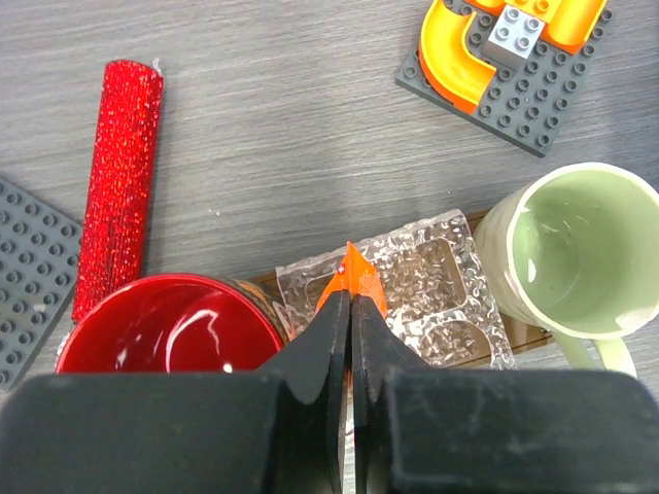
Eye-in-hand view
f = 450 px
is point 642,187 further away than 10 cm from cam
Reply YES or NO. YES
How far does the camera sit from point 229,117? 34.8 cm
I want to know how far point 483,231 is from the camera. 26.2 cm
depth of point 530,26 30.9 cm
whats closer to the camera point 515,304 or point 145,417 point 145,417
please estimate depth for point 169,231 34.2 cm
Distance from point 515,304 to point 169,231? 25.0 cm
